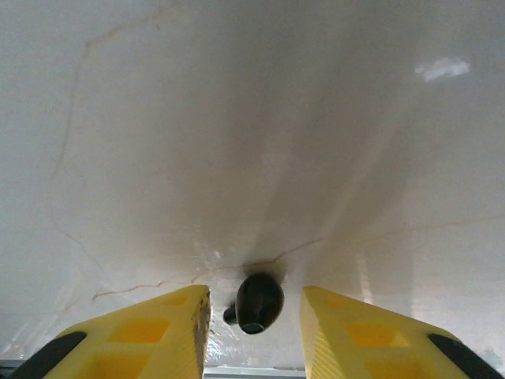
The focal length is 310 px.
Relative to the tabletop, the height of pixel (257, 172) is 0.0 cm.
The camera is 5.4 cm above the tabletop.
